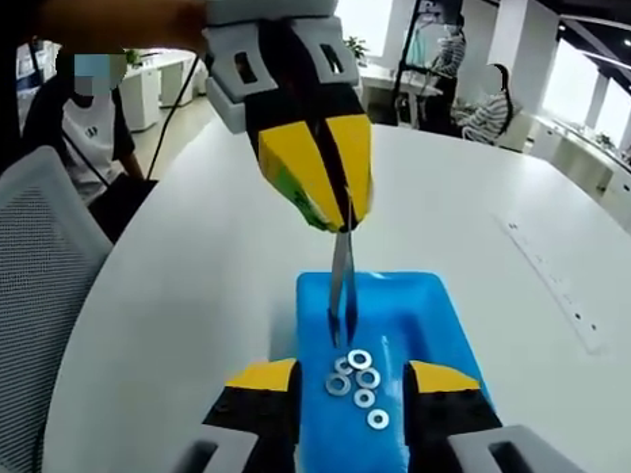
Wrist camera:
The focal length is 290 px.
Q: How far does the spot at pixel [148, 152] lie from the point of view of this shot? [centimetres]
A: approximately 225.6 centimetres
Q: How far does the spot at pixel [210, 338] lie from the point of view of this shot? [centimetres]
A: approximately 22.6 centimetres
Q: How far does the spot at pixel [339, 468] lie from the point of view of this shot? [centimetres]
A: approximately 14.8 centimetres
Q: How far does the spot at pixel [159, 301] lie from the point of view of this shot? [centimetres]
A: approximately 24.8 centimetres
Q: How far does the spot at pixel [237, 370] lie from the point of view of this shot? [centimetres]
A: approximately 20.6 centimetres
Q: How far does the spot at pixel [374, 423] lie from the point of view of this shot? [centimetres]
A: approximately 17.2 centimetres
